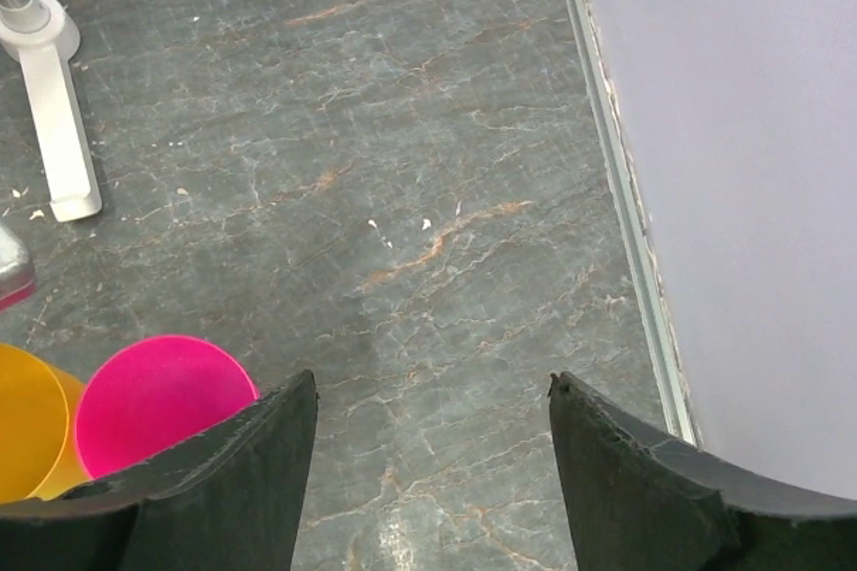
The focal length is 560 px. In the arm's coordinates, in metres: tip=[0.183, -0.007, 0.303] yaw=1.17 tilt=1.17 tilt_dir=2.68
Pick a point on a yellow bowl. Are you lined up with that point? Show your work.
Yellow bowl: pixel (31, 397)
Where the gripper would land, going straight down: (384, 455)
Gap right in the image ≈ -0.190 m
Gap up in the image ≈ 0.020 m
Image right, in the arm's axes = (cos(yaw), sin(yaw)) = (cos(1.17), sin(1.17)) = (0.390, 0.921)
Image up, in the arm's axes = (-sin(yaw), cos(yaw)) = (-0.921, 0.390)
Move = gap right * image right + gap up * image up = -0.190 * (0.390, 0.921) + 0.020 * (-0.921, 0.390) = (-0.093, -0.167) m
Target = tip + move = (0.183, -0.007) + (-0.093, -0.167) = (0.090, -0.174) m
Distance to move = sqrt((-0.093)^2 + (-0.167)^2) = 0.191 m
Lined up (within 0.02 m)? 0.191 >= 0.02, so no
